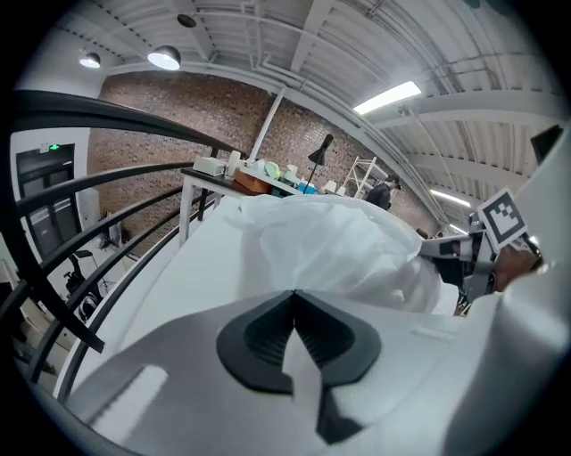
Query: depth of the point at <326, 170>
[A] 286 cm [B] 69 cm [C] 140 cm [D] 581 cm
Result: A
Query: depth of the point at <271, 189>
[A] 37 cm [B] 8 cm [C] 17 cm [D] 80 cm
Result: D
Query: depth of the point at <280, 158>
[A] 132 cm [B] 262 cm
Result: B
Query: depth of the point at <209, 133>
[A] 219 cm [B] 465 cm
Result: A
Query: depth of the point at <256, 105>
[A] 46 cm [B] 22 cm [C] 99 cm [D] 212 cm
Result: D
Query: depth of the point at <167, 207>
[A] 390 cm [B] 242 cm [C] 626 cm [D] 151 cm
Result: B
